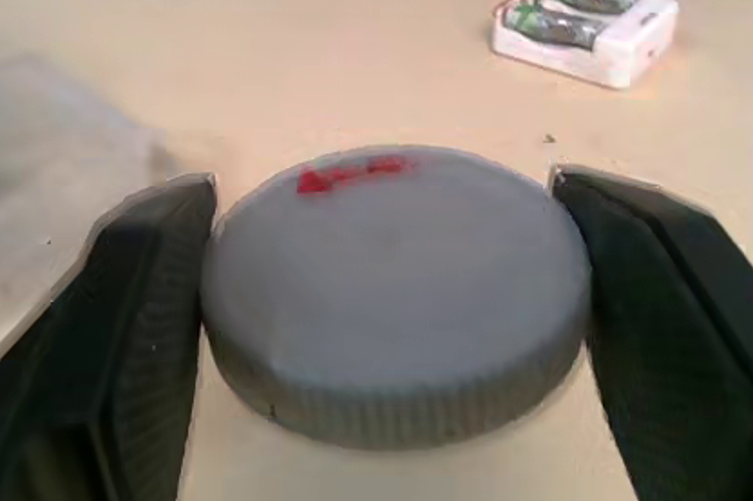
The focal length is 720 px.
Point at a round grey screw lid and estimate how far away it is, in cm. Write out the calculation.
Position in the image: (395, 286)
Endpoints: (201, 298), (589, 298)
Apparent span = 589 - 201 = 388 px
Physical span ≈ 4.5 cm
Depth = focal length × physical span / apparent span = 720 × 4.5 / 388 = 8.4 cm
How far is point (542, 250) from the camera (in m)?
0.085
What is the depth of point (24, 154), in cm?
31.4
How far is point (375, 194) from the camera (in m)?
0.097
